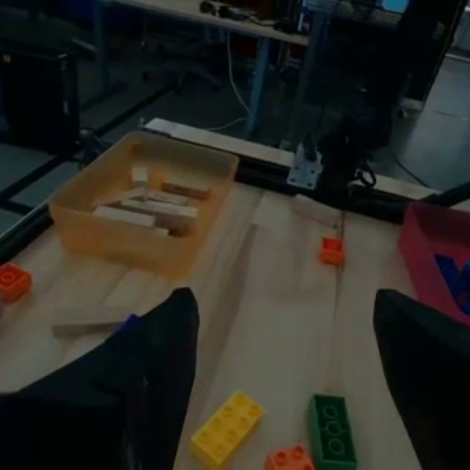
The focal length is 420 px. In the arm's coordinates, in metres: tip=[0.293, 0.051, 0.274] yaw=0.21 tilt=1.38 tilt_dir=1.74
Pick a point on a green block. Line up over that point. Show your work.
Green block: at (330, 431)
Spot straight below the gripper: below the image
Error right in the image ≈ 0.105 m
Error up in the image ≈ 0.147 m
Image right, in the arm's axes = (cos(yaw), sin(yaw)) = (cos(0.21), sin(0.21)) = (0.978, 0.208)
Image up, in the arm's axes = (-sin(yaw), cos(yaw)) = (-0.208, 0.978)
Move = error right × image right + error up × image up = 0.105 × (0.978, 0.208) + 0.147 × (-0.208, 0.978) = (0.072, 0.166) m
Target = tip + move = (0.293, 0.051) + (0.072, 0.166) = (0.365, 0.217) m
Distance to move = √(0.072² + 0.166²) = 0.181 m
Already lined up (within 0.02 m)? 0.181 ≥ 0.02, so no
